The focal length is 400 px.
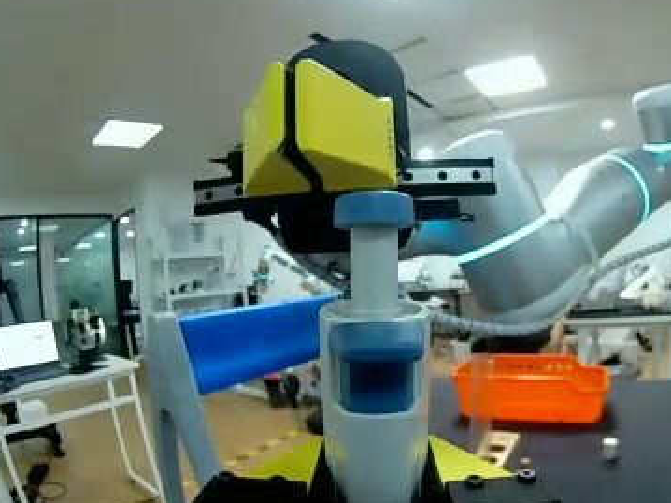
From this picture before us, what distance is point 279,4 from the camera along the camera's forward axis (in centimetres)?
201.8

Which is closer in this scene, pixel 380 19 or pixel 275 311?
pixel 275 311

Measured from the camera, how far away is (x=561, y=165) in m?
4.674

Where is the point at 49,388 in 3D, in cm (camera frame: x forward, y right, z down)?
(124.1, -118.6, 50.8)

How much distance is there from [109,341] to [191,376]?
5941 mm

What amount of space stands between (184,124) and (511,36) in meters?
2.960

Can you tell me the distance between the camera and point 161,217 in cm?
473.4

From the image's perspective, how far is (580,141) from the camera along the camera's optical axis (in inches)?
168.52

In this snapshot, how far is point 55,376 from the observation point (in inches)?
53.70

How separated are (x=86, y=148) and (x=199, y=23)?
2.322 m

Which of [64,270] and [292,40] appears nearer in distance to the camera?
[292,40]

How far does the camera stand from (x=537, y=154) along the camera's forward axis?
4866 millimetres

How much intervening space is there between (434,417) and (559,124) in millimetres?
4228

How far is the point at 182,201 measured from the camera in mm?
4971

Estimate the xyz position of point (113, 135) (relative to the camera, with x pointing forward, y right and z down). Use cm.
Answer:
(331.1, -216.3, -116.3)

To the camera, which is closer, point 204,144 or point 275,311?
point 275,311

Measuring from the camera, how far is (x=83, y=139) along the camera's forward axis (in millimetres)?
3305
